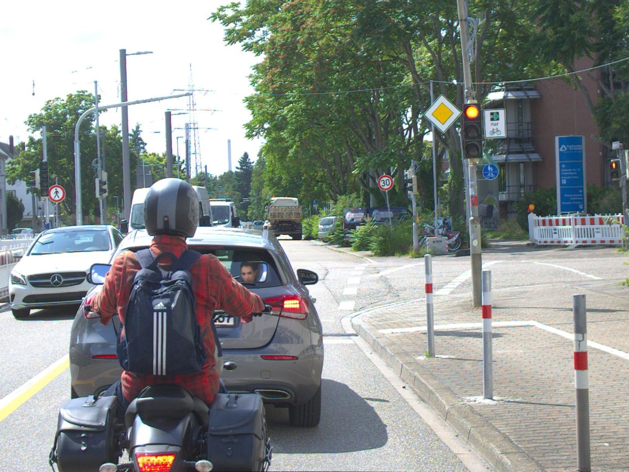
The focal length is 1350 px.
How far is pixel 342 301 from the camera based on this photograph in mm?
23751

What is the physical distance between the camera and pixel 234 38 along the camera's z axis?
2816 inches

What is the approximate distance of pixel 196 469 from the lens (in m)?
5.48

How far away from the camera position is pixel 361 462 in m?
8.44

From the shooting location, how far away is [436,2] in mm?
48937

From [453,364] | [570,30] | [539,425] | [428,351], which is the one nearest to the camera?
[539,425]

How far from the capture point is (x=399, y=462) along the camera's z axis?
27.5 ft

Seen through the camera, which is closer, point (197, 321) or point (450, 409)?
point (197, 321)

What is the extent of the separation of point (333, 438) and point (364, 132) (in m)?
68.4

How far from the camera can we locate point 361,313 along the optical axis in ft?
70.6

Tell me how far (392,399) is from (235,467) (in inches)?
262

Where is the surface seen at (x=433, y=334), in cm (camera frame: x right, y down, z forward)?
(144, 118, 1640)

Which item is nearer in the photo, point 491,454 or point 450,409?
point 491,454

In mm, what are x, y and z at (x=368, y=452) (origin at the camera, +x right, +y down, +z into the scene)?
(354, 1405, 8798)

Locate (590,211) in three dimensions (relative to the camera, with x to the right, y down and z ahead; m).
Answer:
(10.22, -0.91, 50.03)

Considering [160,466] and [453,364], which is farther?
[453,364]

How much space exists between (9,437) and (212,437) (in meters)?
4.43

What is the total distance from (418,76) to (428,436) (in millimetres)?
55746

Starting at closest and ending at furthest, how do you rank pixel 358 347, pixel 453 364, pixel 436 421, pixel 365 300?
pixel 436 421 → pixel 453 364 → pixel 358 347 → pixel 365 300

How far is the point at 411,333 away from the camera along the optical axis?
54.0 ft

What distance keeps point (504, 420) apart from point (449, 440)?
0.41 meters

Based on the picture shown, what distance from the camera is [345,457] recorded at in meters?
8.60

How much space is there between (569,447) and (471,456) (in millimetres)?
713
